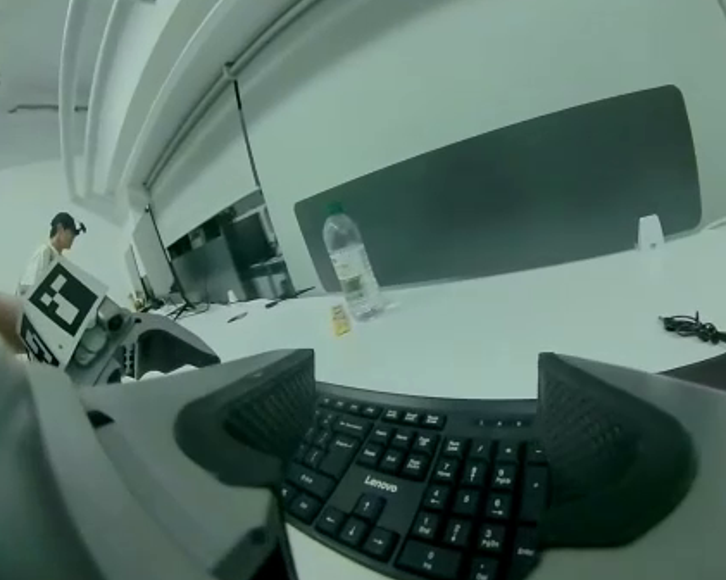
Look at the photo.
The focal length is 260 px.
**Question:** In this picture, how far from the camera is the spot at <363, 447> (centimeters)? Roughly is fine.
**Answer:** 21 centimeters

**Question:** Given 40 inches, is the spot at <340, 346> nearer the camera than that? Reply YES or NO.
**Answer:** YES

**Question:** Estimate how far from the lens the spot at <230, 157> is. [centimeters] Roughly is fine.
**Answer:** 117 centimeters

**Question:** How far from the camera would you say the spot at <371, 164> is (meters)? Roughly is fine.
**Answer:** 0.75 meters

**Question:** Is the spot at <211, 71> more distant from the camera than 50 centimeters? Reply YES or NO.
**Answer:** YES

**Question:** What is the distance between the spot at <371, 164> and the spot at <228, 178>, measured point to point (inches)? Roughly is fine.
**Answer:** 35 inches

